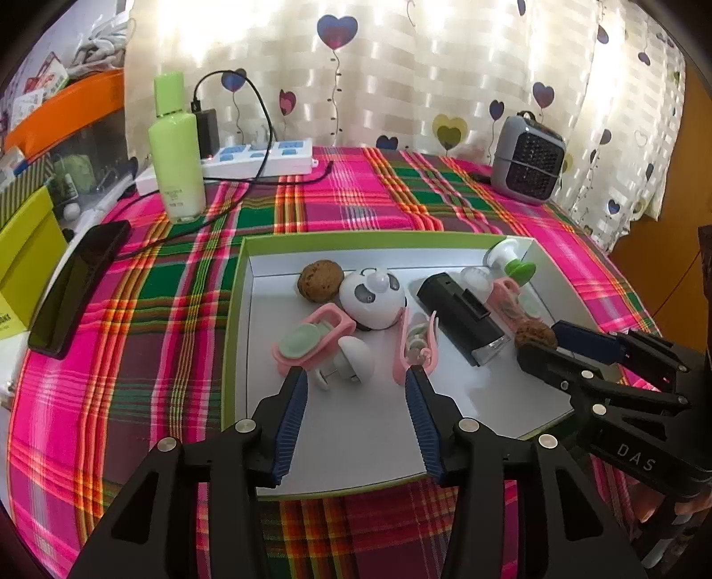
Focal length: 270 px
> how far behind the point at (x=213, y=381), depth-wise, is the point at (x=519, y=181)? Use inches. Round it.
The point at (x=519, y=181) sits 7 inches further back.
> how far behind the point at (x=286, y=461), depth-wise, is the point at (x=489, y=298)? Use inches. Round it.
The point at (x=489, y=298) sits 5 inches further back.
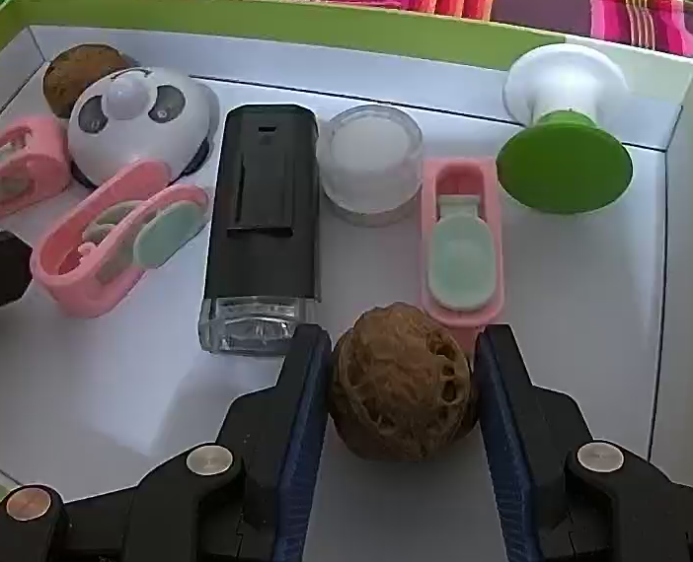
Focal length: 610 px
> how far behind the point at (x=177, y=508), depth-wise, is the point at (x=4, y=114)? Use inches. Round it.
The point at (x=4, y=114) sits 5 inches further back.
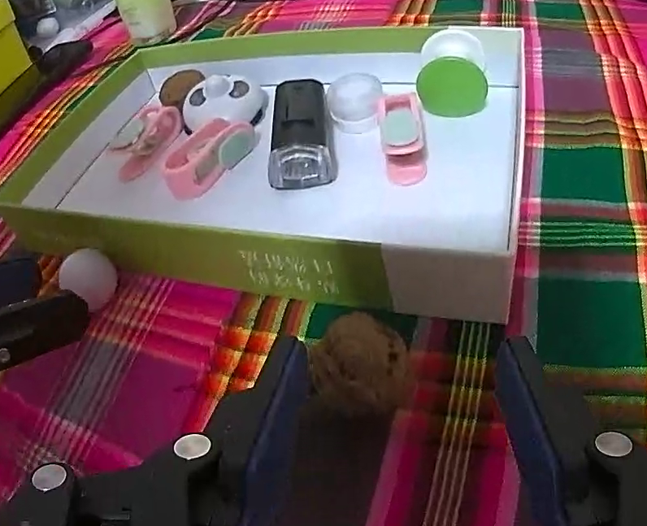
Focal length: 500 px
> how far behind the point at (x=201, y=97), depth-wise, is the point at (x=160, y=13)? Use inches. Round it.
The point at (x=160, y=13) sits 5 inches further back.
